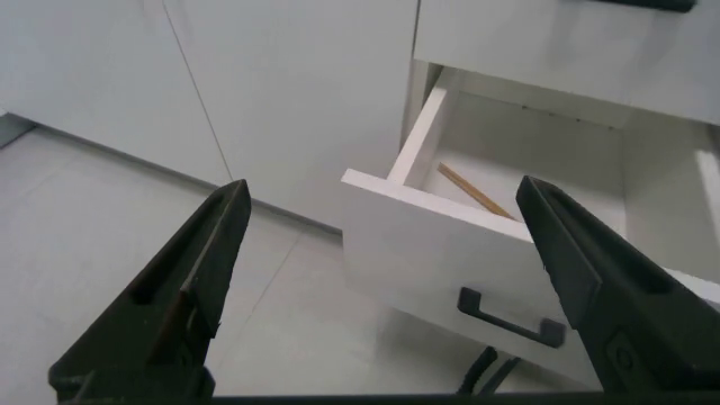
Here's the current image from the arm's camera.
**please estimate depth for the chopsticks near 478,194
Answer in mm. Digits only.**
511

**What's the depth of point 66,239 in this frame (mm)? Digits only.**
827

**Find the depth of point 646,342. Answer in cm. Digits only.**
7.3

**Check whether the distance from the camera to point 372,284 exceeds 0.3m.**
Yes

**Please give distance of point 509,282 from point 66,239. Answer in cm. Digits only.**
93.7

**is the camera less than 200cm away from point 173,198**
Yes

